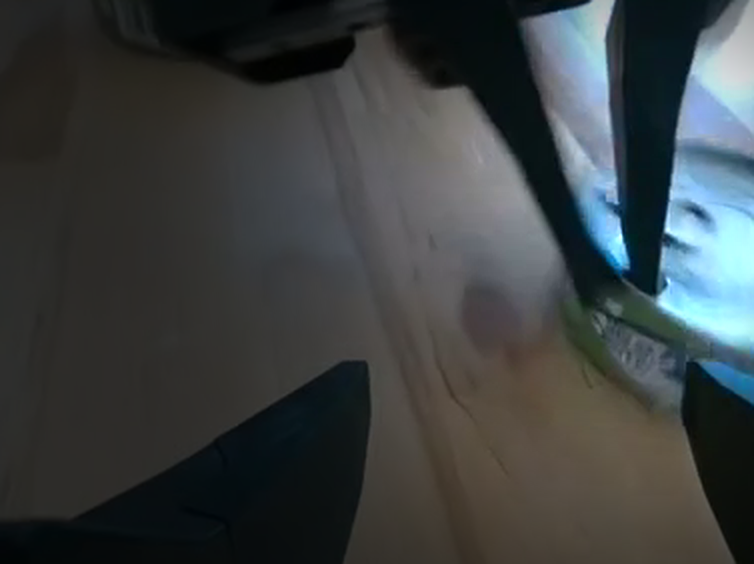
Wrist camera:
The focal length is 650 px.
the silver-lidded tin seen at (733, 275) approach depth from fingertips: 69 millimetres
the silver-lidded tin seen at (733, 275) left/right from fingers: 59 millimetres right
